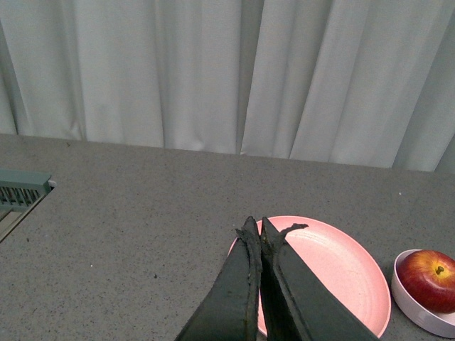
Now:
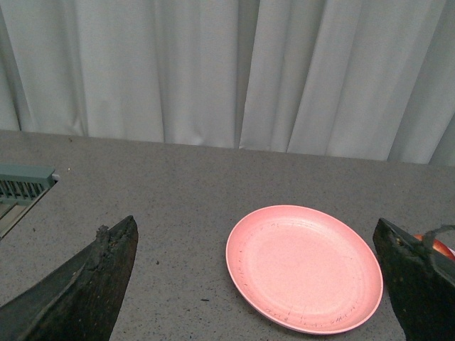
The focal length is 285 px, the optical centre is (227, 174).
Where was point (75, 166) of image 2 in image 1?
[72, 172]
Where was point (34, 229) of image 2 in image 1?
[28, 239]
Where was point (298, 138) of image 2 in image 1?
[301, 145]
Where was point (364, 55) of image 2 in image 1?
[370, 60]
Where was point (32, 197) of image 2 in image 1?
[27, 204]
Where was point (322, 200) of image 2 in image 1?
[326, 210]
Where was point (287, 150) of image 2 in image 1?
[290, 157]
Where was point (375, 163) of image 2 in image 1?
[380, 171]
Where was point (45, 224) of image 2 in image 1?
[40, 233]
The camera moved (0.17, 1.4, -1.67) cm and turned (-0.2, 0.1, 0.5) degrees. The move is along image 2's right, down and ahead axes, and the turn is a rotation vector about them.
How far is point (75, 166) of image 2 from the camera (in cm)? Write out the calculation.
Match in image 1: (72, 172)
Lens distortion: small
With the camera's turn undone = (72, 172) rotated by (0.2, -0.1, -0.5) degrees = (71, 172)
Parallax in y = 172 − 166 = 6 px, too small to triangulate
Estimated depth ≈ 64.5 cm
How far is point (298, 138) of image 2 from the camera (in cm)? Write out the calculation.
Match in image 1: (301, 145)
Lens distortion: small
With the camera's turn undone = (301, 145) rotated by (0.2, -0.1, -0.5) degrees = (300, 143)
Parallax in y = 143 − 138 = 5 px, too small to triangulate
Estimated depth ≈ 72.3 cm
